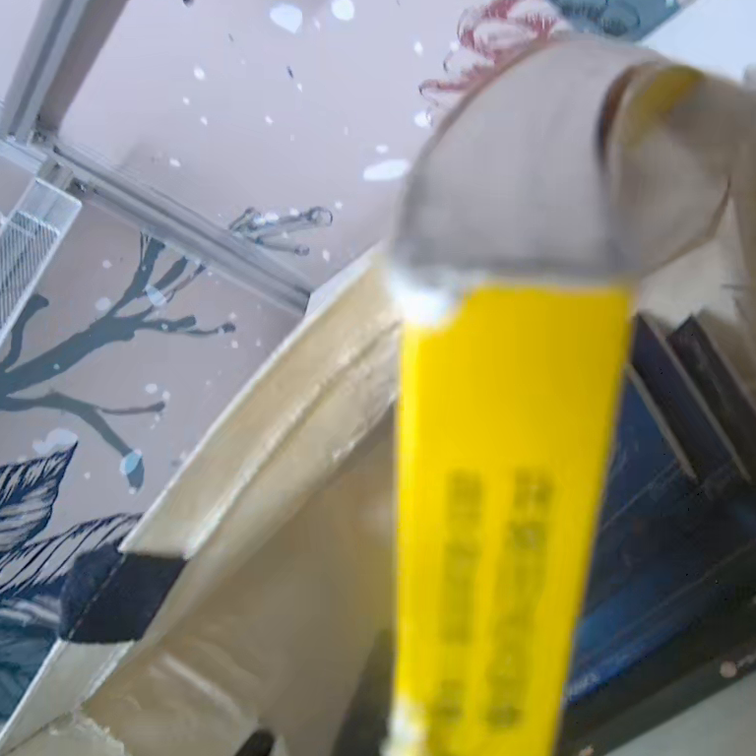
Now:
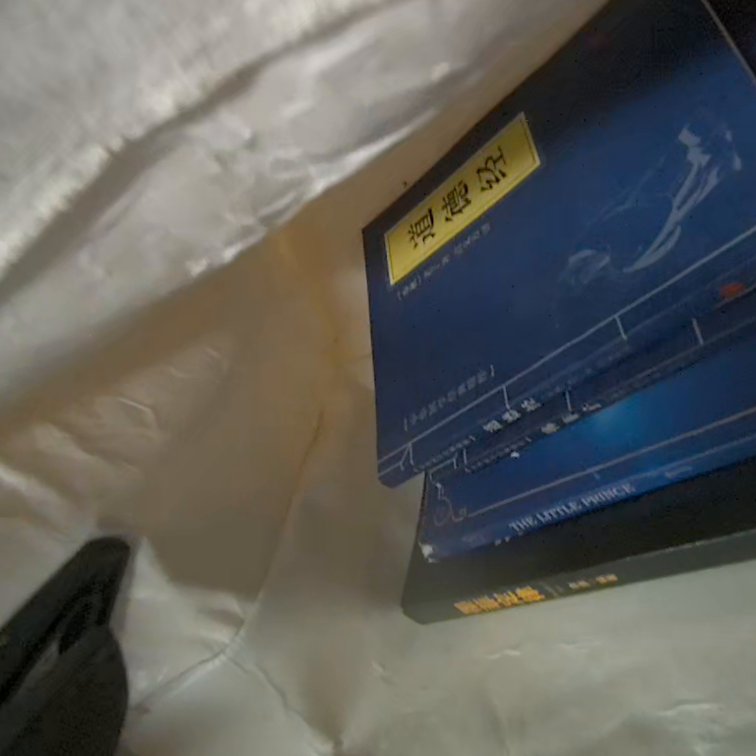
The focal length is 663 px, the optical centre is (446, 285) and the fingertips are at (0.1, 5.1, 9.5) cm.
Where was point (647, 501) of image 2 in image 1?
[610, 686]
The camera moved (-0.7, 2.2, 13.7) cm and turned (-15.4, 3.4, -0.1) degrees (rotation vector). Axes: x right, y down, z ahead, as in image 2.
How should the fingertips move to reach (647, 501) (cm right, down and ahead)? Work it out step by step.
Same point in image 1: (610, 686)
Lens distortion: small
Without the rotation = (610, 686) rotated by (15.4, -3.4, 0.1) degrees = (553, 469)
Disparity in x = 553 − 647 = -94 px
Pixels from centre = 553 − 446 = 107 px
Depth = (focal length × move right − pixels from centre × move ahead) / disparity = (663 × (-0.7) − 107 × 13.7) / (-94) = (-464.1 − 1465.9) / (-94) = -1930 / (-94) = 20.5 cm
Right of the camera ≈ 6.2 cm
Down from the camera ≈ 6.2 cm
Offset = (right, down, depth) − fingertips = (6.2, 6.2, 20.5) − (0.1, 5.1, 9.5) = (6.1, 1.1, 11.0) cm
Between the fingers? no
